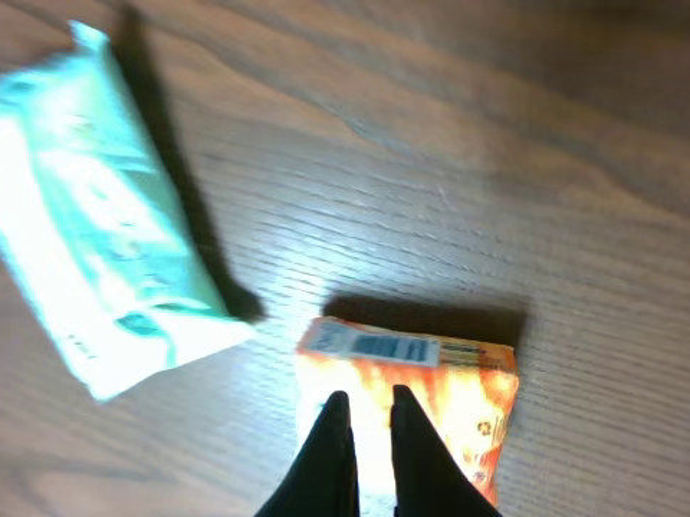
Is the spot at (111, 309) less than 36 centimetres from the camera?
yep

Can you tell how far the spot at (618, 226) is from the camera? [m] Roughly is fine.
0.14 metres

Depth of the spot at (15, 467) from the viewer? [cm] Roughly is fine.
26 centimetres

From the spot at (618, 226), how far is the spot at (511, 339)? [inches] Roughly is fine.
2 inches

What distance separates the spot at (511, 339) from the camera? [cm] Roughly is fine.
16 centimetres

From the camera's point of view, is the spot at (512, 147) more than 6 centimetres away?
yep

